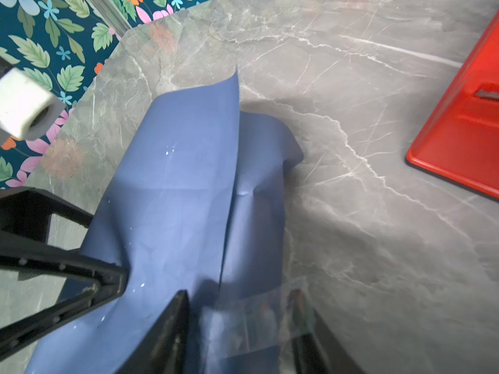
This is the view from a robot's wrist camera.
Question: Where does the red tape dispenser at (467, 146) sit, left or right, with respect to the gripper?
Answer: right

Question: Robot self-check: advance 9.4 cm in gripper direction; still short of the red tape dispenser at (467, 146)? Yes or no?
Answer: no

